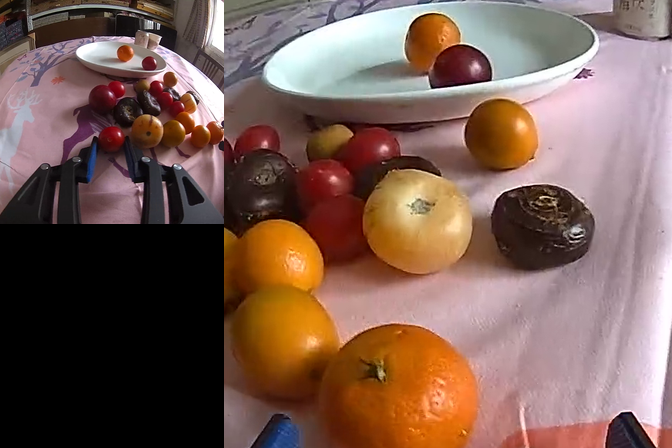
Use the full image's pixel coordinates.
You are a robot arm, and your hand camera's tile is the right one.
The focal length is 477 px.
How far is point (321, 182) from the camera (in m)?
0.207
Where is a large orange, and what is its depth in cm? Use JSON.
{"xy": [400, 401], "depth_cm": 11.3}
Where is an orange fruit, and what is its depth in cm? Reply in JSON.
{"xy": [500, 133], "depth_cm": 22.6}
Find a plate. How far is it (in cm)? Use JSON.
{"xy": [529, 48], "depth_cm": 36.0}
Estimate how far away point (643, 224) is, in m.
0.199
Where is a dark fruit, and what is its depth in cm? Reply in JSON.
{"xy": [542, 225], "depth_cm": 18.0}
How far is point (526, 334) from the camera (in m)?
0.165
